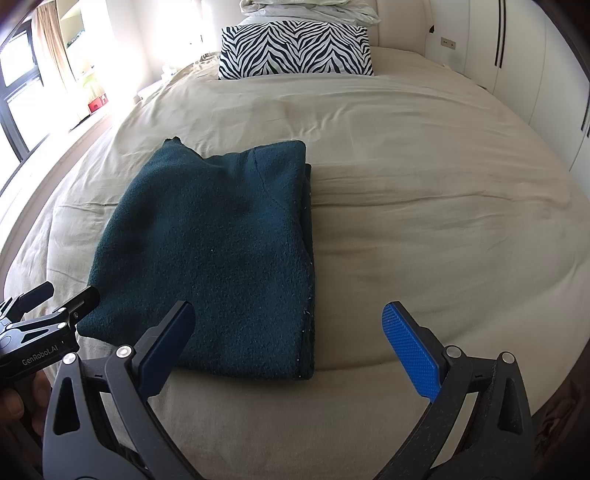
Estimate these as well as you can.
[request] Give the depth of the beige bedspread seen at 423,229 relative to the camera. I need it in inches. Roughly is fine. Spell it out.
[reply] eight inches
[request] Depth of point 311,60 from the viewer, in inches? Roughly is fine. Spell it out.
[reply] twenty-five inches
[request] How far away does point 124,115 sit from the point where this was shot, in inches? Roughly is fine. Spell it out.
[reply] twenty-five inches
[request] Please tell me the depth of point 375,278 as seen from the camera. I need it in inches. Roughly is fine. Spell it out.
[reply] seven inches
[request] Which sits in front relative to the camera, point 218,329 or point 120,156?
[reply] point 218,329
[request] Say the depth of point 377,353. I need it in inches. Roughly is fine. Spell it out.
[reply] six inches
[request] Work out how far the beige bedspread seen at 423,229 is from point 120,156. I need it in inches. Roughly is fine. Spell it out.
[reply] twenty-three inches
